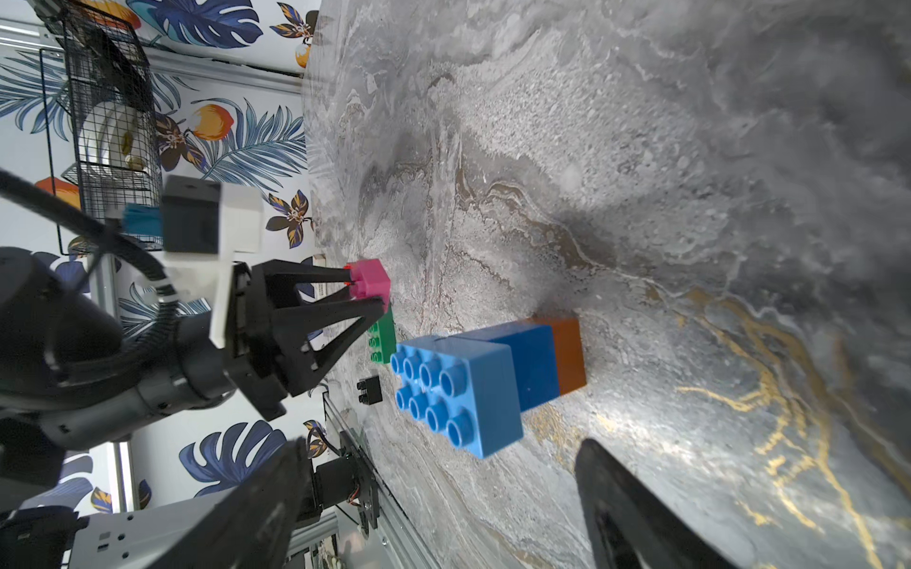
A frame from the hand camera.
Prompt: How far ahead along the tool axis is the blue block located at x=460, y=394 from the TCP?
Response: 1.8 centimeters

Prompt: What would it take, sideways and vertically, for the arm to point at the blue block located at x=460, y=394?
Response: 0.5 centimeters right, 0.6 centimeters up

